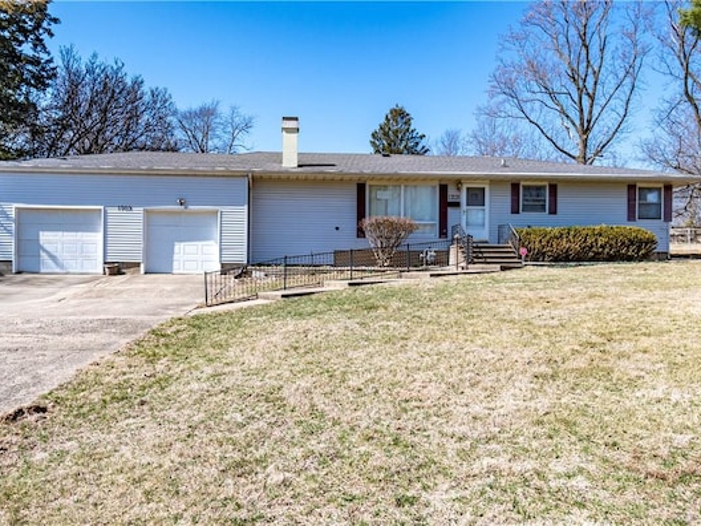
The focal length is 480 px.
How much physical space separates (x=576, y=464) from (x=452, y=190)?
41.8 ft

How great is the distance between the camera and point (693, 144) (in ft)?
107

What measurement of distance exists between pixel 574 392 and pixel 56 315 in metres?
7.88

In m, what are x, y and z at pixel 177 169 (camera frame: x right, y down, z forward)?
(-5.09, -2.74, 13.68)

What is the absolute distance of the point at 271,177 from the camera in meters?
14.4

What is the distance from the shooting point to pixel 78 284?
39.1 feet

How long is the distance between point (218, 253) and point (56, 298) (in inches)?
189

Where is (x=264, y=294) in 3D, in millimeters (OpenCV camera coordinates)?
(-1693, 612, 9270)

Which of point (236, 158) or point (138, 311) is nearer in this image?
point (138, 311)

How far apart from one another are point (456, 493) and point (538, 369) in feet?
6.86

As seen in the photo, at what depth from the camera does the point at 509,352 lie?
4.81 metres

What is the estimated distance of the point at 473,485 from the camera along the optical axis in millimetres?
2644

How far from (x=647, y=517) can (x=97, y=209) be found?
1473 centimetres

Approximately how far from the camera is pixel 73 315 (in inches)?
309

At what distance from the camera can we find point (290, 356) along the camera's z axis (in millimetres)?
4991

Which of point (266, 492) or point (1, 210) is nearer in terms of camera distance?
point (266, 492)

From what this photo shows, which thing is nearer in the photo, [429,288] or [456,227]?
[429,288]

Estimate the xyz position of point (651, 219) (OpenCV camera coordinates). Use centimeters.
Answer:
(948, -137, 1563)

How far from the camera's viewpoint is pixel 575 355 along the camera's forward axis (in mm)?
4669

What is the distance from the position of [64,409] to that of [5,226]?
489 inches

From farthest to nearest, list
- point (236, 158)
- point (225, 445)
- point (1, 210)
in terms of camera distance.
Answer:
1. point (236, 158)
2. point (1, 210)
3. point (225, 445)

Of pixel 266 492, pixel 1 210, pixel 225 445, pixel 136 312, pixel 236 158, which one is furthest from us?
pixel 236 158

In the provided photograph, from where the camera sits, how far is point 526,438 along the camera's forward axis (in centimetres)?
314
